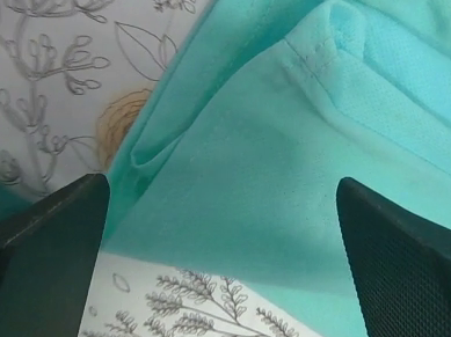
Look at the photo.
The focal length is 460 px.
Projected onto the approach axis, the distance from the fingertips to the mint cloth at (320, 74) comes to 4 centimetres.
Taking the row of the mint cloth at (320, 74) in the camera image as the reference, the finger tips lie below it.
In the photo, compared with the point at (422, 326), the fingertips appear higher.
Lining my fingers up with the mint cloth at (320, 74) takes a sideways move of 4 centimetres to the right.
